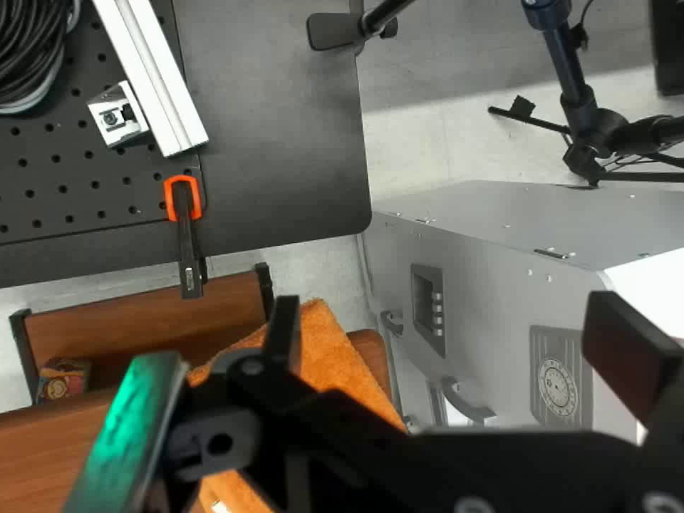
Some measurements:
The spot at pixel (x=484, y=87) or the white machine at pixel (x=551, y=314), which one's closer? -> The white machine at pixel (x=551, y=314).
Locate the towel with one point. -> (x=338, y=358)
